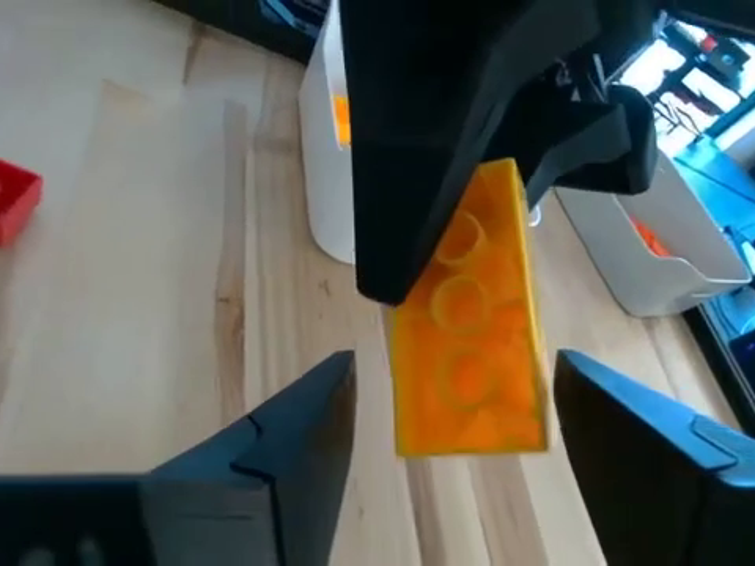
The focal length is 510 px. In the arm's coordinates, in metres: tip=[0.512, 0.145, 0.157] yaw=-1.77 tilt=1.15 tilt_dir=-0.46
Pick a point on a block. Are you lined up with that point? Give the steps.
Block: pixel (469, 315)
Where the gripper would land if lowered vertically: (461, 371)
Offset right in the image ≈ -0.005 m
Offset up in the image ≈ 0.006 m
Image right, in the arm's axes = (cos(yaw), sin(yaw)) = (cos(-1.77), sin(-1.77)) = (-0.198, -0.980)
Image up, in the arm's axes = (-sin(yaw), cos(yaw)) = (0.980, -0.198)
Move = offset right * image right + offset up * image up = -0.005 * (-0.198, -0.980) + 0.006 * (0.980, -0.198) = (0.007, 0.004) m
New position = tip + move = (0.512, 0.145) + (0.007, 0.004) = (0.519, 0.149) m
Length of the move = sqrt(0.007^2 + 0.004^2) = 0.008 m
Lined up (within 0.02 m)? 0.008 < 0.02, so yes
